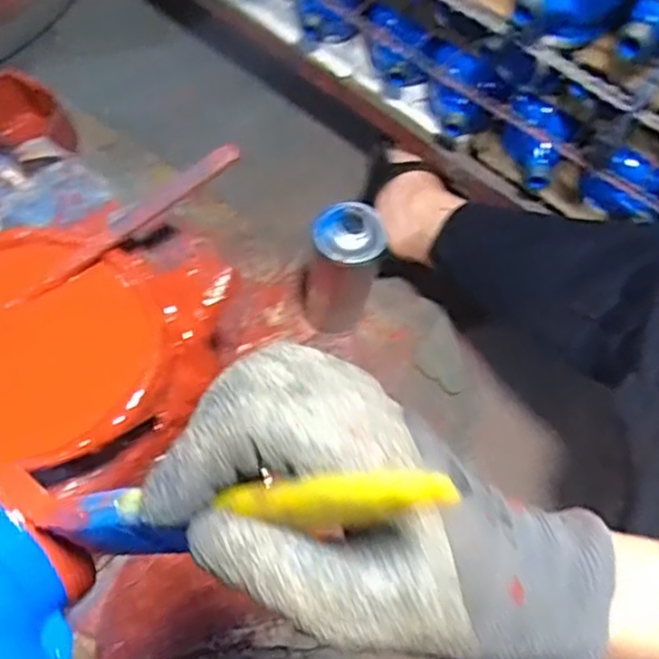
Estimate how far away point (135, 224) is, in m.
0.520
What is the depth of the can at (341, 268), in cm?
70.8
